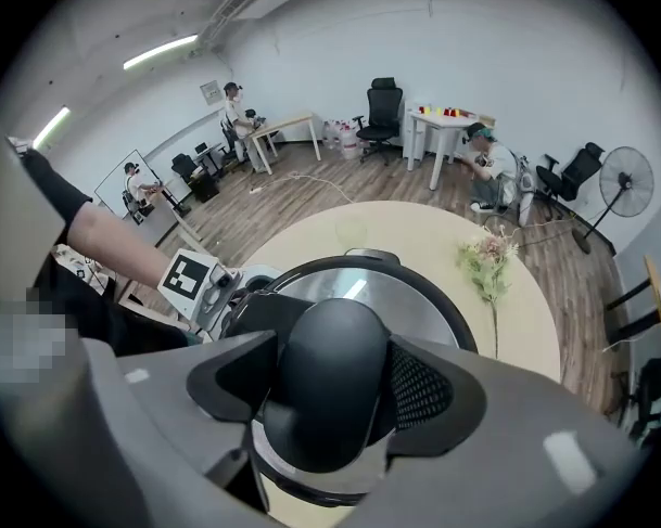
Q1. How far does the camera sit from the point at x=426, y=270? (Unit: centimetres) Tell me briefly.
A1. 39.5 centimeters or so.

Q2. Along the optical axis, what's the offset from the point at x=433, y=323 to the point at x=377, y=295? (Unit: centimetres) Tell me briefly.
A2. Around 3.0 centimeters deeper.

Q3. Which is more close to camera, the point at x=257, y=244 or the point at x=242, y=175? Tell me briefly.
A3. The point at x=257, y=244 is nearer.

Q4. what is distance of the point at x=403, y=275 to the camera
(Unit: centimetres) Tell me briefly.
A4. Close to 15.9 centimeters.

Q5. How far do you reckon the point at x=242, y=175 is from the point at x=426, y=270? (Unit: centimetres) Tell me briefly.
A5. Estimated: 397.0 centimeters.

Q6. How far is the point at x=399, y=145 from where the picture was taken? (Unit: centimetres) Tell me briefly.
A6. Depth: 223.6 centimeters.

